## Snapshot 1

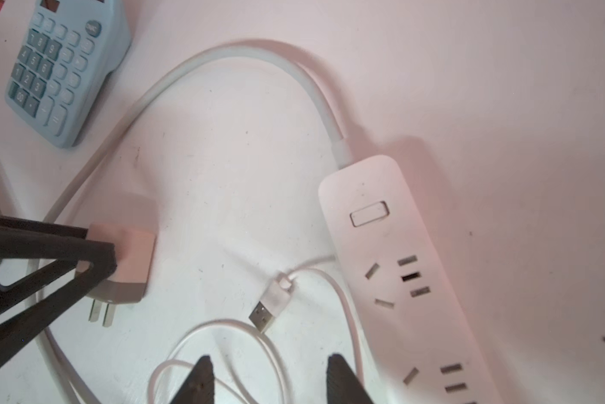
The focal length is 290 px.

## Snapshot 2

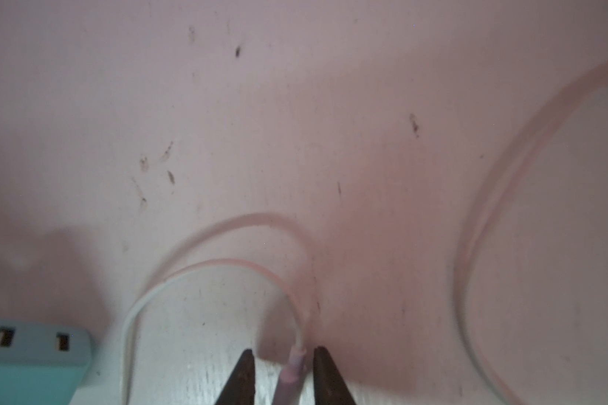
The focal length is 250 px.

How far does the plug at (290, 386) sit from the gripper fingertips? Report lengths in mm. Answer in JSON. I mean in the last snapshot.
{"result_mm": 8}
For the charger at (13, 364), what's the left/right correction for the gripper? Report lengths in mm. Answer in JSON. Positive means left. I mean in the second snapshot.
{"left_mm": 103}
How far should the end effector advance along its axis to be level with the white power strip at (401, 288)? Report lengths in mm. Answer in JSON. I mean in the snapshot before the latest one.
{"result_mm": 34}
